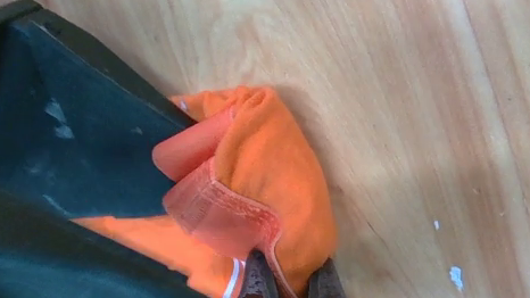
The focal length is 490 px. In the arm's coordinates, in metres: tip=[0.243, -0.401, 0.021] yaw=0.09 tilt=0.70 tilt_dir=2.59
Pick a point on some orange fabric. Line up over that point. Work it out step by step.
Orange fabric: at (246, 201)
Going straight down, the gripper lands at: (311, 254)
Gap right in the image: about -0.001 m
Gap up in the image: about 0.029 m
Image right, in the arm's axes = (cos(yaw), sin(yaw)) = (cos(0.09), sin(0.09)) = (0.996, 0.090)
Image up, in the arm's axes = (-sin(yaw), cos(yaw)) = (-0.090, 0.996)
Move = gap right * image right + gap up * image up = -0.001 * (0.996, 0.090) + 0.029 * (-0.090, 0.996) = (-0.004, 0.029) m
Target = tip + move = (0.243, -0.401) + (-0.004, 0.029) = (0.239, -0.372) m
Length of the move = sqrt((-0.004)^2 + 0.029^2) = 0.029 m
Lined up before moving (within 0.02 m)? 0.029 >= 0.02, so no
